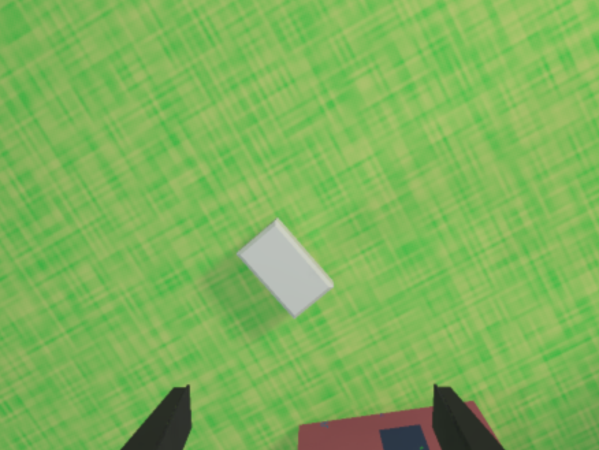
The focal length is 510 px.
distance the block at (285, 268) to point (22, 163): 11.7 cm.
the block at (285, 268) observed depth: 20.6 cm.
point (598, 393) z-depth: 22.2 cm.
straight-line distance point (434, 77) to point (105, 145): 13.7 cm.
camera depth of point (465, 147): 20.7 cm.
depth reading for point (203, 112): 20.8 cm.
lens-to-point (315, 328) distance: 22.1 cm.
